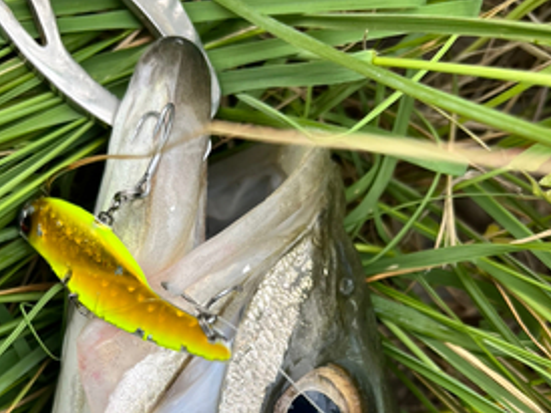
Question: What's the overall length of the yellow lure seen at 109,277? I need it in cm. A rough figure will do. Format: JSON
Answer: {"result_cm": 6}

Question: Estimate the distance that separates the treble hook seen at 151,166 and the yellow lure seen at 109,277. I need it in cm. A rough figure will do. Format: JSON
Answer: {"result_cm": 3}

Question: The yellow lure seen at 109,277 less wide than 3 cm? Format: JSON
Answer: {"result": true}

